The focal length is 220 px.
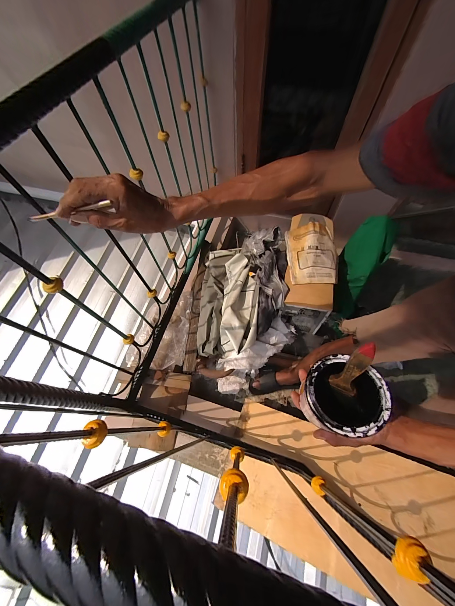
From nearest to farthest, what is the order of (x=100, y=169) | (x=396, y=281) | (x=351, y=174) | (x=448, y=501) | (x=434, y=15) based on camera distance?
(x=351, y=174), (x=434, y=15), (x=448, y=501), (x=396, y=281), (x=100, y=169)

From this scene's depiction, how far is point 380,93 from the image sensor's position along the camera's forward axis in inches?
31.68

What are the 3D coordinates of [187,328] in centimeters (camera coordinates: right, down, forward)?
(-19.8, 12.7, 110.0)

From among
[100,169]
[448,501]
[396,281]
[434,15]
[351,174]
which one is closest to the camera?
[351,174]

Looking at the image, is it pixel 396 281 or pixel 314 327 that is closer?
pixel 314 327

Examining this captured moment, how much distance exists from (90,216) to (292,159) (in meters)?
0.290

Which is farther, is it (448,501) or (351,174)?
(448,501)

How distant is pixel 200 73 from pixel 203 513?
1975mm

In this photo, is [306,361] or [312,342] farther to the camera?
[312,342]

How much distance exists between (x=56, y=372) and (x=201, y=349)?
1.164m

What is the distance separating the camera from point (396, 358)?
56.4 centimetres

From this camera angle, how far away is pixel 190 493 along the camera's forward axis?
3.670 ft

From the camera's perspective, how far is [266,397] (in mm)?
1089

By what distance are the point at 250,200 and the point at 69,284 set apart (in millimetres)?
1956

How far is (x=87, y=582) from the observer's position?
102mm

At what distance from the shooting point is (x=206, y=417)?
960 mm

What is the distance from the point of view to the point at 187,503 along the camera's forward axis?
1.091 metres

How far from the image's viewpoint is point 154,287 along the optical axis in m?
1.156

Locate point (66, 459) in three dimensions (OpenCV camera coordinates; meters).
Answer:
(-0.864, 0.838, 1.187)

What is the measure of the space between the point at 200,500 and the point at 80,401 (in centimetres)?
88.6

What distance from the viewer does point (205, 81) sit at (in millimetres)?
970

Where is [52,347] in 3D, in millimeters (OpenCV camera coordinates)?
(-1164, 294, 1472)

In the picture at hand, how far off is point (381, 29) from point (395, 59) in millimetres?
96
